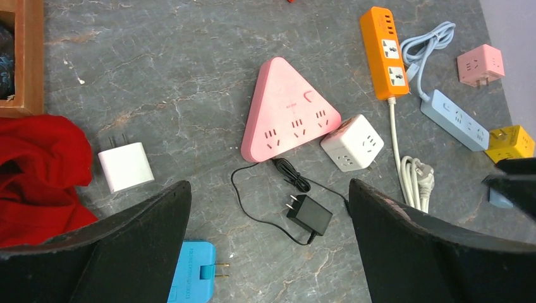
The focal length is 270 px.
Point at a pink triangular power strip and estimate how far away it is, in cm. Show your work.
Location: (292, 116)
Opposite edges: (261, 67), (296, 146)
Size in the image = √((296 - 261)² + (146 - 67)²) = 86 px
True size ≈ 11.0 cm
Distance from the camera = focal length × true size / size in the image = 270 × 11.0 / 86 = 34.5 cm
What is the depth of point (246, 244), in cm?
33.5
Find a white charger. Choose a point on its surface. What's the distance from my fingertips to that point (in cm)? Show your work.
Where the fingertips would meet: pixel (268, 186), depth ≈ 14.9 cm
White charger: pixel (352, 144), depth ≈ 36.0 cm
Ahead = object depth - fingertip depth = 36.0 - 14.9 = 21.1 cm
Right of the fingertips ≈ 10.7 cm
Down from the fingertips ≈ -2.9 cm
Total distance = √(ahead² + right² + down²) = √(21.1² + 10.7² + (-2.9)²) = 23.8 cm
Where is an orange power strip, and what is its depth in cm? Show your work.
Location: (377, 21)
Opposite edges: (367, 56), (399, 49)
Size in the image = √((399 - 367)² + (56 - 49)²) = 33 px
True size ≈ 5.6 cm
Distance from the camera = focal length × true size / size in the image = 270 × 5.6 / 33 = 45.8 cm
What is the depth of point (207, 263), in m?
0.30
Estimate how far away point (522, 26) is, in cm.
65.2
